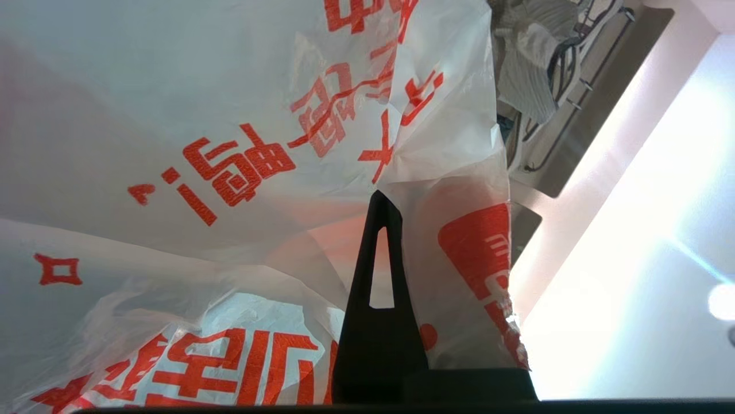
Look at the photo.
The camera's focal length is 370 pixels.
Question: When you look at this picture and think about how far things are from the camera, which would you say is nearer, point column 581, row 229 or point column 555, row 116?
Answer: point column 555, row 116

Question: When you look at this picture and think about how far things are from the camera, which would you say is nearer, point column 551, row 110 or point column 529, row 256?
Answer: point column 551, row 110

Question: When you look at this picture and think about how far things are from the camera, which would you say is nearer, point column 592, row 45 or point column 610, row 211?
Answer: point column 592, row 45

Question: Checking: how far is point column 701, row 57 from my camera right now? (in m)
Answer: ~1.130 m

